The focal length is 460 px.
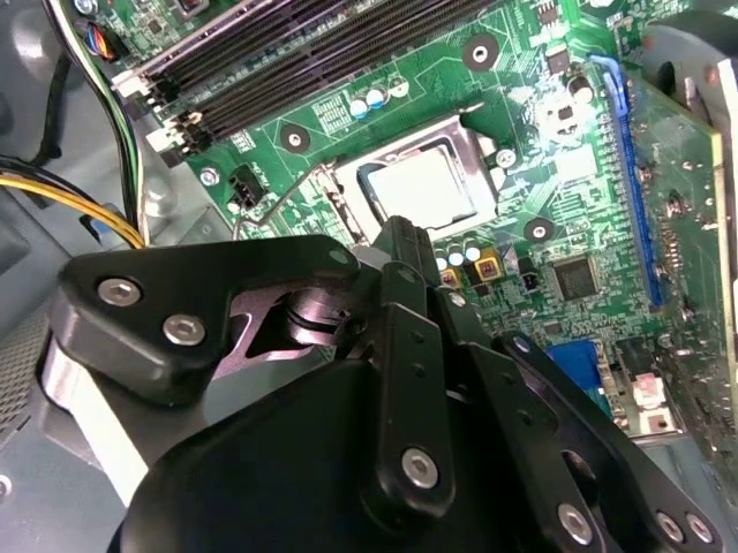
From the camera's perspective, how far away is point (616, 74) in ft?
0.450

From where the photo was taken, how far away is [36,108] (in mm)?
201

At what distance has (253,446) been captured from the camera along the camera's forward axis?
0.063 m

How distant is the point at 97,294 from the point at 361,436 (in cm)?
4.7

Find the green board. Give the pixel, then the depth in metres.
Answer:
(575, 174), 0.173 metres

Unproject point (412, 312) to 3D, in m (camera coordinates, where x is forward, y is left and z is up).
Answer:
(0.101, -0.010, -0.009)

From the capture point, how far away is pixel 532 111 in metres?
0.162

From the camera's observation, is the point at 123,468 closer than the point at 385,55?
Yes

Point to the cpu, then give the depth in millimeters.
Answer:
(424, 188), 179 millimeters

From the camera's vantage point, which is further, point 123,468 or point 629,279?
point 629,279

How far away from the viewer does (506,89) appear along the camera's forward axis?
159 mm

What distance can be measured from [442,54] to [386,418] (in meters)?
0.132

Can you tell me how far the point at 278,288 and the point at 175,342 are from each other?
0.030 metres

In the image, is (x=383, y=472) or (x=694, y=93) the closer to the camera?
(x=383, y=472)

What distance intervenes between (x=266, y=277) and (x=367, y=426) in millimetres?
39

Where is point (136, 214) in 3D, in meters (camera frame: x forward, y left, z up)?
(0.200, 0.102, 0.026)

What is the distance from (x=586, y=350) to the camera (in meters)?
0.216

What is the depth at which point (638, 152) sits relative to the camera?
0.148 metres

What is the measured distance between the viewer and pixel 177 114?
0.569ft
